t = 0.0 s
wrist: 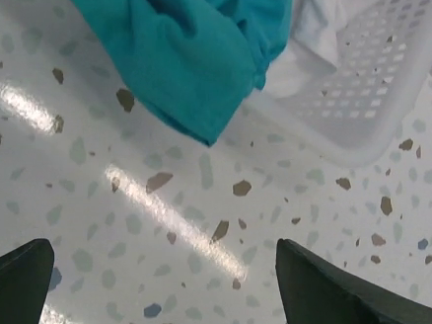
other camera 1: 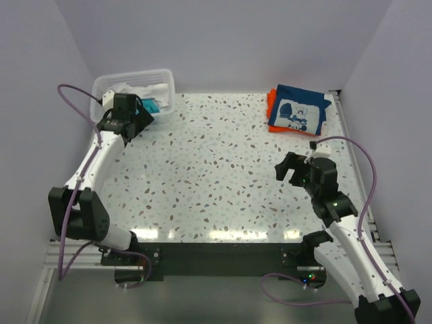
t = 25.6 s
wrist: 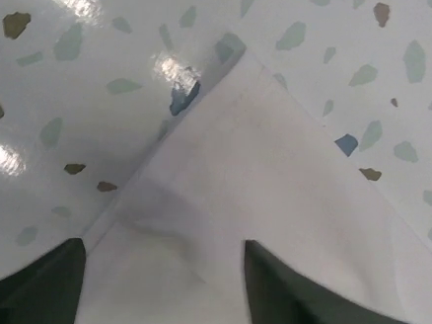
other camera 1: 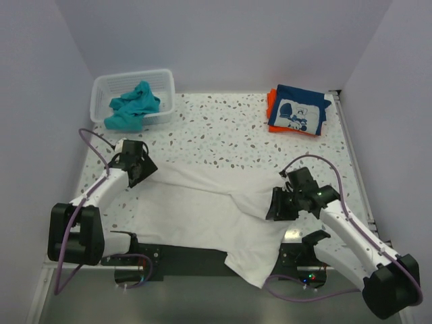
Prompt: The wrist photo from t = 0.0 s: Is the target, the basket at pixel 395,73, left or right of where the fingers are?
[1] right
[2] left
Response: [1]

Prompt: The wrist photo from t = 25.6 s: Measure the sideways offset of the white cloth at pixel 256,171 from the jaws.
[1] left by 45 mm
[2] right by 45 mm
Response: [2]

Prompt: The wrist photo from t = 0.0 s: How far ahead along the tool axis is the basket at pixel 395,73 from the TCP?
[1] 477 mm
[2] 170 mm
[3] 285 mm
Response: [2]

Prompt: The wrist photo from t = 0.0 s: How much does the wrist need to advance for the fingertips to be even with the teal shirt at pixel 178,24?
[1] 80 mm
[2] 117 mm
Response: [2]

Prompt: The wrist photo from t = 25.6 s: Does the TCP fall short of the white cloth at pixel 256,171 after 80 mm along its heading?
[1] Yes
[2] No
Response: [2]

